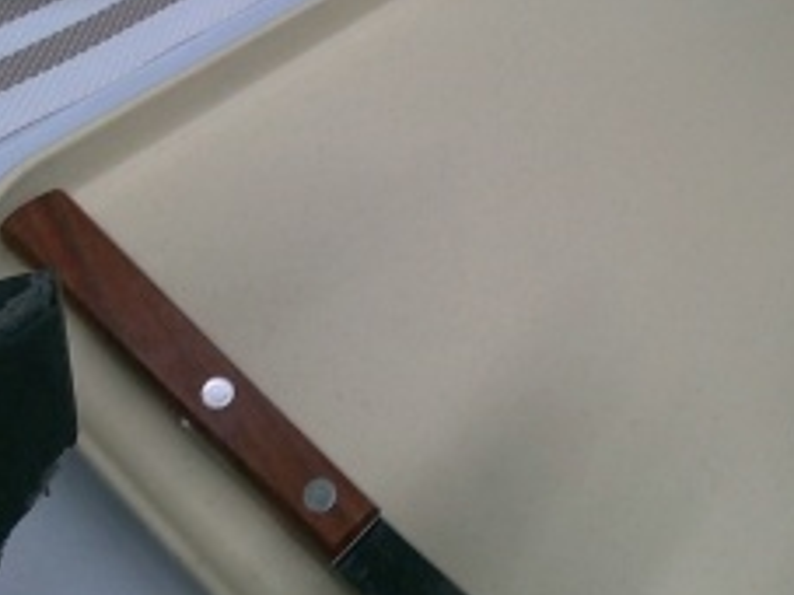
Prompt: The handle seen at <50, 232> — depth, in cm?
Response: 16.1cm

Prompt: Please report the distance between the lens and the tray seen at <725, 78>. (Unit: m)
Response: 0.238m

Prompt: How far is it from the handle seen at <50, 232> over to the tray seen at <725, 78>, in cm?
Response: 20.2cm

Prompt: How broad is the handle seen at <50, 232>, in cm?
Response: 1.2cm

